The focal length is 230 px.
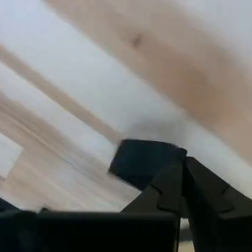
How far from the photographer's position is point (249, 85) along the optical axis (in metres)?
0.112

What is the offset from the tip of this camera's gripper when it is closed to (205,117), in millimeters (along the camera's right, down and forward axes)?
(18, -24, 19)

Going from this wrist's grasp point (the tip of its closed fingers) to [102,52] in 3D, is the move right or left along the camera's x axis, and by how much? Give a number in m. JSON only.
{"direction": "left", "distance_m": 0.039}

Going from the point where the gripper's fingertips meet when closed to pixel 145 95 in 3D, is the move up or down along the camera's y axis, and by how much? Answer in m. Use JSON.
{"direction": "up", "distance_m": 0.036}

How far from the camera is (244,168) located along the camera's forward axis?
0.132m

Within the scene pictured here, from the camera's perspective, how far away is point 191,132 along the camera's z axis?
131 millimetres

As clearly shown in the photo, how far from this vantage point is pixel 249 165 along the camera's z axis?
130mm

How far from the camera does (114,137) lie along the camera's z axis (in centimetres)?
14.4

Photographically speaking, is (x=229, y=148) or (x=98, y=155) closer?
(x=229, y=148)

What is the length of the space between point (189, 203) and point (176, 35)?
3.18 inches

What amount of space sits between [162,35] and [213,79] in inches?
1.38

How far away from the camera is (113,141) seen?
0.146 metres

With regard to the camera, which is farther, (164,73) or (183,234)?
(183,234)

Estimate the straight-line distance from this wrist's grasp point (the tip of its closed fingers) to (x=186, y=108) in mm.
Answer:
36

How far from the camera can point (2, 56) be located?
14.0 centimetres

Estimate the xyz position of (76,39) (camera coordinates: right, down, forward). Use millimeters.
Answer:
(-25, -46, 126)

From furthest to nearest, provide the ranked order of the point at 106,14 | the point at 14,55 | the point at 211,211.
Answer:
the point at 14,55
the point at 106,14
the point at 211,211

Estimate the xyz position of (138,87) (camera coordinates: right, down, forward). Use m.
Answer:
(0.007, -0.022, 0.128)

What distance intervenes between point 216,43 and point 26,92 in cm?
11.2

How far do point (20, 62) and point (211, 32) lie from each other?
10.6 cm

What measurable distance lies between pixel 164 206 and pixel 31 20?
0.389 ft

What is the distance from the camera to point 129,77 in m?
0.127

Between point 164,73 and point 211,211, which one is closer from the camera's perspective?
point 211,211

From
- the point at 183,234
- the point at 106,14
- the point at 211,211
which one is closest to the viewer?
the point at 211,211

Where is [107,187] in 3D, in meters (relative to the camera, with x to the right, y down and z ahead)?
(-0.012, 0.043, 0.162)

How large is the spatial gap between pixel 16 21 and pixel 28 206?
0.131 metres

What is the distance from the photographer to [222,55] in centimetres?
11.0
